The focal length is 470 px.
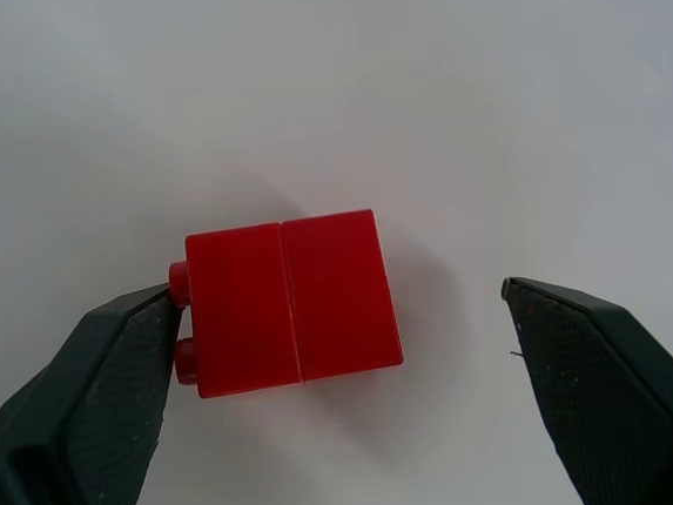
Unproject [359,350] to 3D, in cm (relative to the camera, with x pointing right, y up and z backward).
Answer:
(0.5, -1.9, -9.2)

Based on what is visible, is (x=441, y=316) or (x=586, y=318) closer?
(x=586, y=318)

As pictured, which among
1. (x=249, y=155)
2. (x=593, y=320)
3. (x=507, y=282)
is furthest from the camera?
(x=249, y=155)

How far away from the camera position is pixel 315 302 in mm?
90

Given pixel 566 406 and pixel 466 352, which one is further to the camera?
pixel 466 352

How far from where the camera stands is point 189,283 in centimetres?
8.8

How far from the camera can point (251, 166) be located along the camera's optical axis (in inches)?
5.04

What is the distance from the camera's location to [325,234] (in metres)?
0.095

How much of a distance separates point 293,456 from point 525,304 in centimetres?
5.8

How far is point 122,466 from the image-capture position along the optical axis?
0.067 m

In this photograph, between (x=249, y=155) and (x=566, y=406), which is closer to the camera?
(x=566, y=406)

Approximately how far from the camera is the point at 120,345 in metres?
0.069

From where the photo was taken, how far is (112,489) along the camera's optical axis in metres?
0.064

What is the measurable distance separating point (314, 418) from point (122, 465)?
45mm

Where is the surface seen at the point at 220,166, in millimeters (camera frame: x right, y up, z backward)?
(-32, 24, -128)

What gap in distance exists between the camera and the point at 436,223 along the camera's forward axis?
0.124m

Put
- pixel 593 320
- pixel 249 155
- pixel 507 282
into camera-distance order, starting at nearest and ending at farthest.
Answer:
pixel 593 320, pixel 507 282, pixel 249 155

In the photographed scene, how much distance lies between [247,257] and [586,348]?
0.198 ft

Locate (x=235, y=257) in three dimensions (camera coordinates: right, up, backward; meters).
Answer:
(-0.019, -0.001, -0.089)

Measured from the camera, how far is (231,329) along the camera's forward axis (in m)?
0.087

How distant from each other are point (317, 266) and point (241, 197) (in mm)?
43

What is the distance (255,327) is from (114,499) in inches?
1.38
